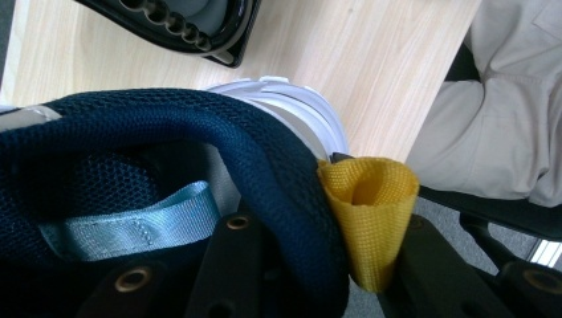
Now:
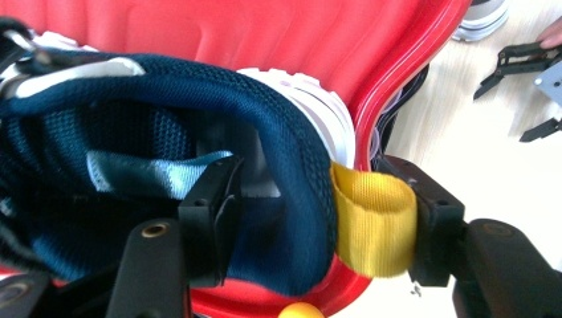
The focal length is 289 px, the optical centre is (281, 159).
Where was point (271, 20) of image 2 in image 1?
out of view
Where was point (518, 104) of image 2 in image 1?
out of view
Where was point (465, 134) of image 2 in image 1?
out of view
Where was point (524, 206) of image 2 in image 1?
[401, 62]
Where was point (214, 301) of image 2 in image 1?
out of view
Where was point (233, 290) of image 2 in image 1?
out of view
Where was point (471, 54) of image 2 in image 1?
out of view
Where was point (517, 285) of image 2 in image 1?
on the gripper
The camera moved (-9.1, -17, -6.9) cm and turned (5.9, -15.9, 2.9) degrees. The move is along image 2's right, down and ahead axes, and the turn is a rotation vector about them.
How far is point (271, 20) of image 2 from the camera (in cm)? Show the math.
Same point in image 1: out of view, so can't triangulate
Depth ~ 15.9 cm
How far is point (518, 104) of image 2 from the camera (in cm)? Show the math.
Same point in image 1: out of view, so can't triangulate
Depth ~ 39.9 cm
